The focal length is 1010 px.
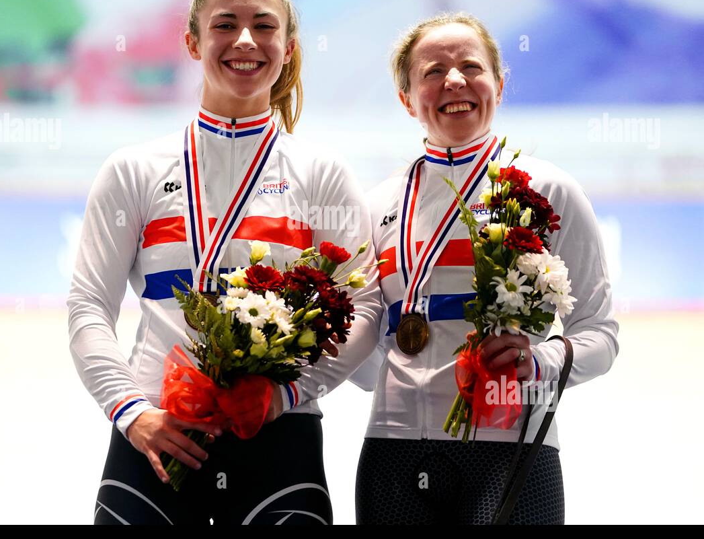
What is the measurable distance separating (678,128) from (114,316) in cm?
411

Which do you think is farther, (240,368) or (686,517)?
(686,517)

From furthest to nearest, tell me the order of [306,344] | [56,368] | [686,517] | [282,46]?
1. [56,368]
2. [686,517]
3. [282,46]
4. [306,344]

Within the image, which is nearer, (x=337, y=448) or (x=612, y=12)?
(x=337, y=448)

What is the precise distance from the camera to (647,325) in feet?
18.3

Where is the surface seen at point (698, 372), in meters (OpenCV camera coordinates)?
(1.77, 0.53, 5.25)

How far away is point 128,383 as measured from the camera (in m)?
2.36

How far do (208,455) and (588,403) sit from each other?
3.03 meters

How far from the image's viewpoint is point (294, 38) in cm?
276

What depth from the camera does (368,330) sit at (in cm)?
251

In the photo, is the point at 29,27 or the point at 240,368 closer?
the point at 240,368

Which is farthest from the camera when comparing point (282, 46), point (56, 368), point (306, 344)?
point (56, 368)

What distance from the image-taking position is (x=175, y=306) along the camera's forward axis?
245cm

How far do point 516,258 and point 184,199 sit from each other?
2.75 feet

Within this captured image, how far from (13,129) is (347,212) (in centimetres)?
276

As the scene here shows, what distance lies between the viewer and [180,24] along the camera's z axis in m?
2.94

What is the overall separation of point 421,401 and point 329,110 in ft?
10.6

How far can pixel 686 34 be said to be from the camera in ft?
18.9

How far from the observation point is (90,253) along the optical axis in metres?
2.49

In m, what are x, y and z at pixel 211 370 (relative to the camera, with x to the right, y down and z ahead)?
(-0.31, 0.22, 2.23)

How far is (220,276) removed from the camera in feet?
7.88

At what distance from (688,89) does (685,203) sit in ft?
2.18

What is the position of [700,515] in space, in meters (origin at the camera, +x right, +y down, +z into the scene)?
(1.48, 1.04, 4.36)
